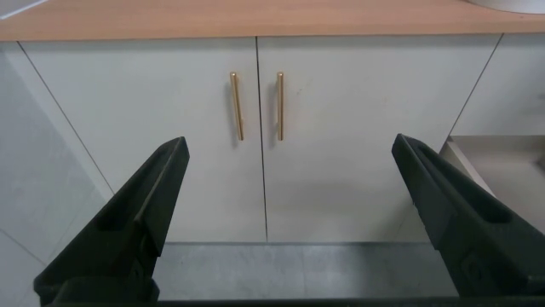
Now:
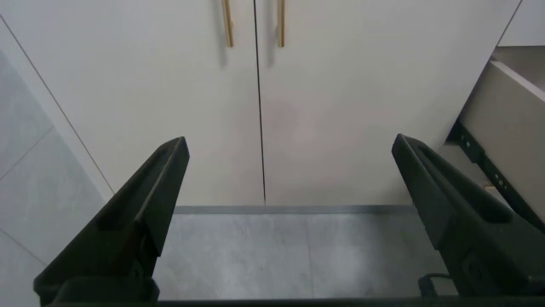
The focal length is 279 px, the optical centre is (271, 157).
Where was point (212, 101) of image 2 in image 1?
[225, 171]
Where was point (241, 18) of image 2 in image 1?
[249, 118]
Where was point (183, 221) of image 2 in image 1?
[195, 252]
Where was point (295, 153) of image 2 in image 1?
[292, 205]
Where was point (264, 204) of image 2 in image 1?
[266, 240]
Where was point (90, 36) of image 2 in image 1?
[131, 129]
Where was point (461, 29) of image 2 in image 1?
[421, 125]
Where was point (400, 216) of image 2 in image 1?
[384, 248]
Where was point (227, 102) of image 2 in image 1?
[237, 171]
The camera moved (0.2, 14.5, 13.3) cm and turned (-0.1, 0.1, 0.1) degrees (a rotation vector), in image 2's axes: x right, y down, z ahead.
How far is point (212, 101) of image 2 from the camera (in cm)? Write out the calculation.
Match in image 1: (225, 171)
Lens distortion: small
Corrected for the turn = (225, 171) rotated by (0.1, -0.1, -0.1) degrees = (225, 171)
Disparity in y = 171 - 101 = 70 px
Pixels from centre = 171 - 157 = 14 px
Depth = (focal length × move down - pixels from centre × move ahead) / disparity = (279 × 14.5 - 14 × 13.3) / 70 = (4045.5 - 186.2) / 70 = 3859.3 / 70 = 55.1 cm
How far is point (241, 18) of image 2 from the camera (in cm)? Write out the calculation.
Match in image 1: (249, 118)
Lens distortion: small
Corrected for the turn = (249, 118) rotated by (0.1, -0.1, -0.1) degrees = (248, 118)
Disparity in y = 118 - 18 = 100 px
Pixels from centre = 118 - 157 = -39 px
Depth = (focal length × move down - pixels from centre × move ahead) / disparity = (279 × 14.5 - (-39) × 13.3) / 100 = (4045.5 - (-518.7)) / 100 = 4564.2 / 100 = 45.6 cm
